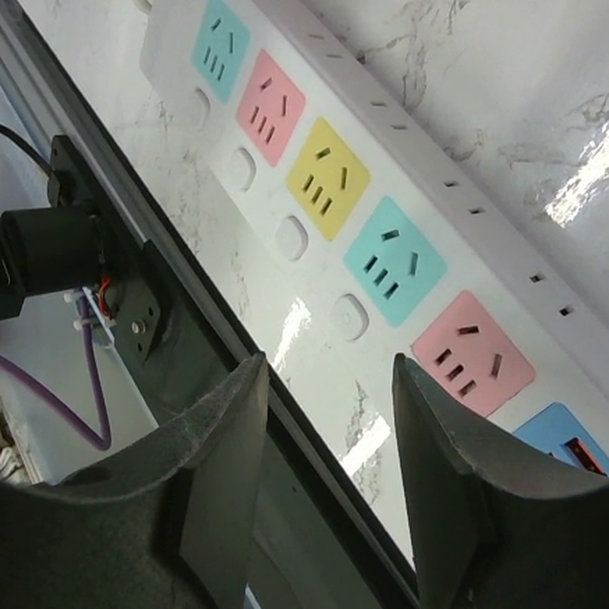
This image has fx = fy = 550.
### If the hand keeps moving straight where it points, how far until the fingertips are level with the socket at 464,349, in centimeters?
1.7 centimeters

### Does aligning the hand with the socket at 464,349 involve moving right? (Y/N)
Y

